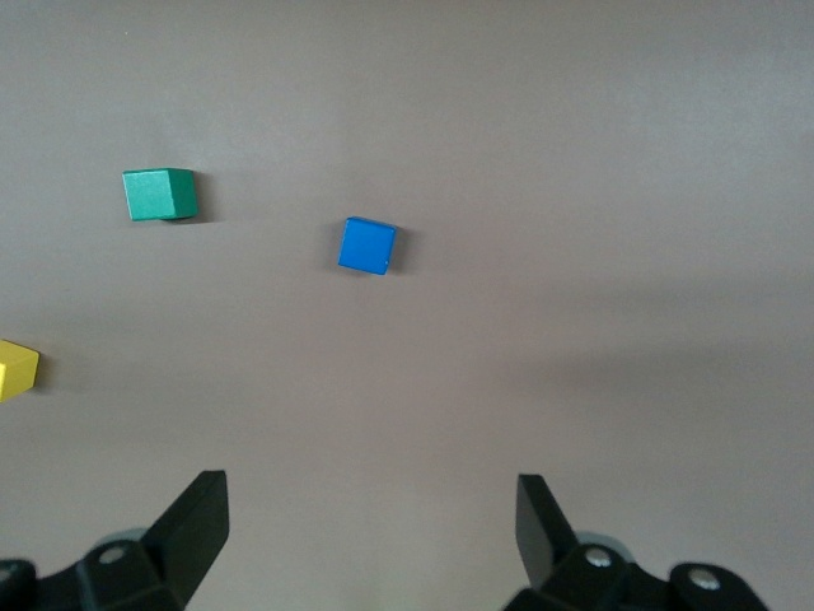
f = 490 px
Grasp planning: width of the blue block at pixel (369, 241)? A gripper closing on the blue block at pixel (369, 241) needs an opening of about 5.2 cm.
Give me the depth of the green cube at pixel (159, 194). The green cube at pixel (159, 194) lies at roughly 49.8 cm from the camera.
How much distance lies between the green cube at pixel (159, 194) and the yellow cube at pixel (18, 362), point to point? The distance separating the green cube at pixel (159, 194) and the yellow cube at pixel (18, 362) is roughly 27.6 cm.
